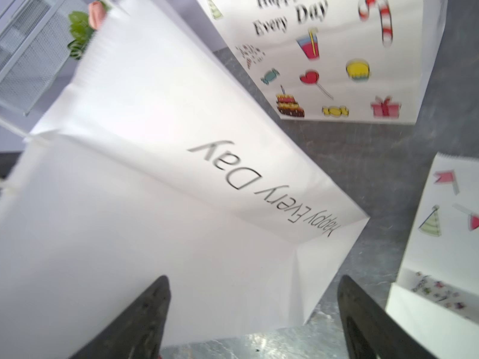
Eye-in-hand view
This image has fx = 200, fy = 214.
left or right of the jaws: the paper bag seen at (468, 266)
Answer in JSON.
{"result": "right"}
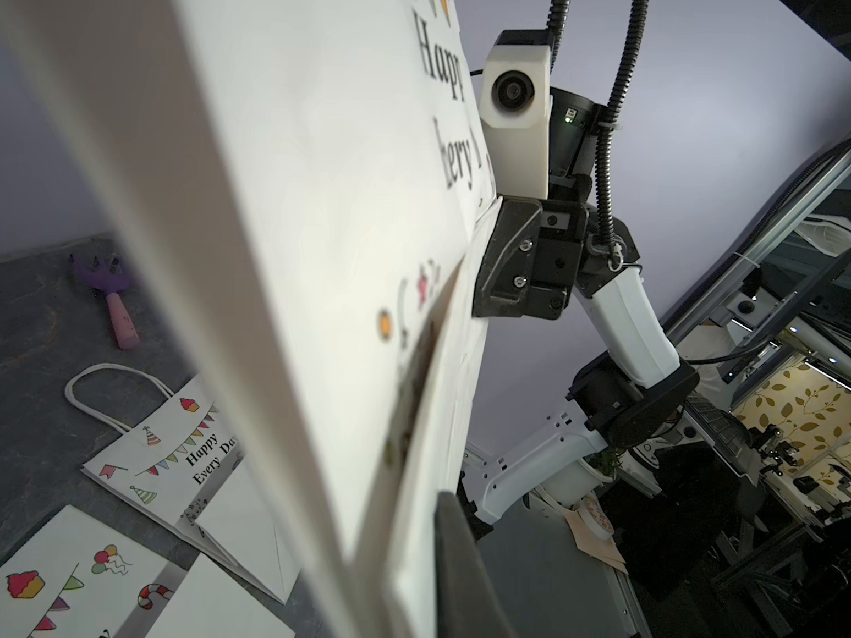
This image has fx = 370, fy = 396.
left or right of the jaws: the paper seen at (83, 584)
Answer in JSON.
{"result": "left"}
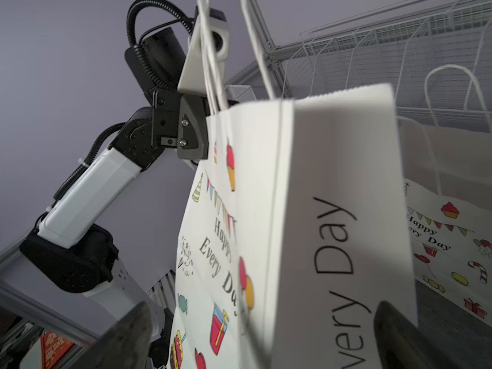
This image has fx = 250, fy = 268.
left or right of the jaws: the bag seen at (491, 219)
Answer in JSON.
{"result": "right"}
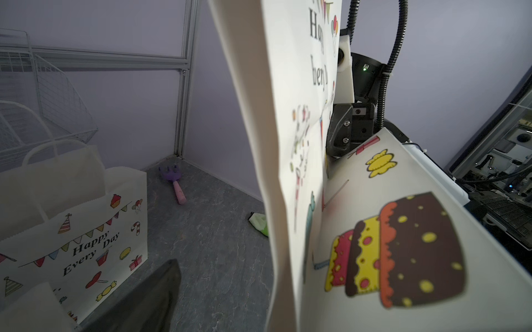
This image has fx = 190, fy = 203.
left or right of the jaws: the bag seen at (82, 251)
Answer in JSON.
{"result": "left"}
